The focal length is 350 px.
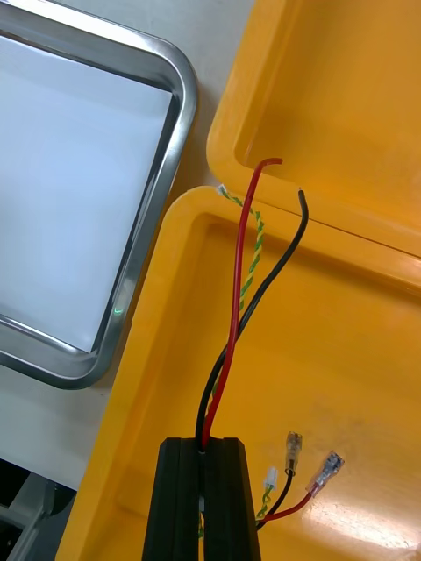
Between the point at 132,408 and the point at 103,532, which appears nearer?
the point at 132,408

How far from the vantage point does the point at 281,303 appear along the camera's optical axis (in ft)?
0.877

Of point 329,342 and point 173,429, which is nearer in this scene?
point 329,342

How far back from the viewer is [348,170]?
24.8 centimetres

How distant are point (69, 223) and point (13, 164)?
0.213 ft

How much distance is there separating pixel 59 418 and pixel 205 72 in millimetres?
312

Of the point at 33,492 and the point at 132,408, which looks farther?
the point at 33,492

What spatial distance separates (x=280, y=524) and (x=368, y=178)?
0.956 feet

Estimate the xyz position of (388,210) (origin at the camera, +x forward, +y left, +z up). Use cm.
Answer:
(24.9, -13.4, 5.0)

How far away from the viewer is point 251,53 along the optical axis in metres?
0.184

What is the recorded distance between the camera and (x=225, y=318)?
10.77 inches

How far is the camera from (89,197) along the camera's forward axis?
0.270 meters

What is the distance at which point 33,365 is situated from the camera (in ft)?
0.872

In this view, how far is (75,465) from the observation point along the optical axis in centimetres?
31.5

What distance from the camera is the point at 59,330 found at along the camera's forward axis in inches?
11.41

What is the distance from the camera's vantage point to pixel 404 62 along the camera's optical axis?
9.23 inches

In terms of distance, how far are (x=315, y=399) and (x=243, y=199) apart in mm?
175

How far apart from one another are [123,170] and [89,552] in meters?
0.295

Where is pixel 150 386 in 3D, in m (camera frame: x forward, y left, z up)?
(0.286, 0.043, -0.088)

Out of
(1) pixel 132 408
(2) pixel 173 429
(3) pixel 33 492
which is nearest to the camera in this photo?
(1) pixel 132 408

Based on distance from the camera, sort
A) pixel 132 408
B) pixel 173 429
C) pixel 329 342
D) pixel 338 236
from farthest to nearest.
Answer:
1. pixel 173 429
2. pixel 329 342
3. pixel 132 408
4. pixel 338 236

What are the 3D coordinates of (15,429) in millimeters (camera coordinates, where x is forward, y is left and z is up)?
(316, 173, -138)

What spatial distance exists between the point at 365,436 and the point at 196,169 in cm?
24.8
